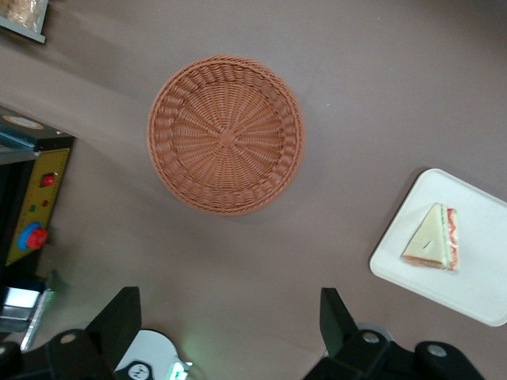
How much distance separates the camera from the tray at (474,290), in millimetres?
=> About 709 mm.
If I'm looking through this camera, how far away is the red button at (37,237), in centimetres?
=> About 58.6 cm.
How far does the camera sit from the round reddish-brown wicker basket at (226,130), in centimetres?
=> About 61.0 cm.
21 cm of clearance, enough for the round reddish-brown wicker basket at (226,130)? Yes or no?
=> No.
